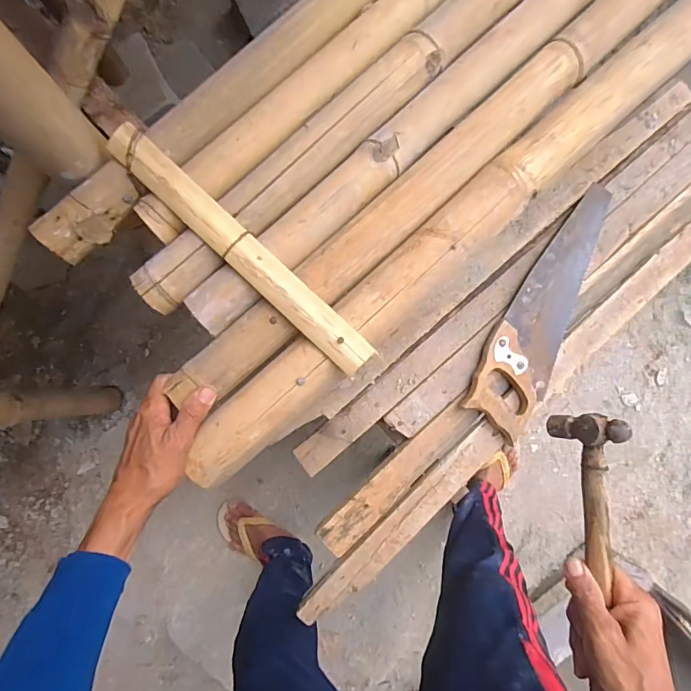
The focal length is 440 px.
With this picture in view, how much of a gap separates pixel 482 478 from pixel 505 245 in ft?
1.906

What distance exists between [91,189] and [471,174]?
0.389 metres

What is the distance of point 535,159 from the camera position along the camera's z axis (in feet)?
1.463

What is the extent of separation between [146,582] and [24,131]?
111.9 cm

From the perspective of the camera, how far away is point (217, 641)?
1.078 m

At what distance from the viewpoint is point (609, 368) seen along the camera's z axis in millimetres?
1213

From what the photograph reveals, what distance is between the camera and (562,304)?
75.0 centimetres

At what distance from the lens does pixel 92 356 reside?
1.145 meters

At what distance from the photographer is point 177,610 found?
43.24 inches

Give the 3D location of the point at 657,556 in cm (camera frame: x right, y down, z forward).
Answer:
(87.9, 59.4, 123.0)

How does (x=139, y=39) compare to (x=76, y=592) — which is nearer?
(x=76, y=592)

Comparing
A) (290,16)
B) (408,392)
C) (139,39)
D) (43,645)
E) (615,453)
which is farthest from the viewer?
(615,453)

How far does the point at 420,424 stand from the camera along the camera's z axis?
73.8 centimetres

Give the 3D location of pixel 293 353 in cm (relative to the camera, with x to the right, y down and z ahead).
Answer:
(-5.2, 0.8, 43.4)

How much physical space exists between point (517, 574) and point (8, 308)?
142.9 cm

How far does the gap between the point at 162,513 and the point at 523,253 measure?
39.46 inches

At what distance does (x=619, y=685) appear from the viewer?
34.6cm

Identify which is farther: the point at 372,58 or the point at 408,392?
the point at 408,392

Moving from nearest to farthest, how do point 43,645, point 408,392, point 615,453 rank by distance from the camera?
point 43,645 → point 408,392 → point 615,453

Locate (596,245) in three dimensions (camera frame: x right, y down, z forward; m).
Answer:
(0.445, -0.177, 0.772)

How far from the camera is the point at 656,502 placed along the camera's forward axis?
1.238 meters

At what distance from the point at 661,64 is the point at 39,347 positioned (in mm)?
1439

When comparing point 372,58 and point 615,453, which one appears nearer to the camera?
point 372,58
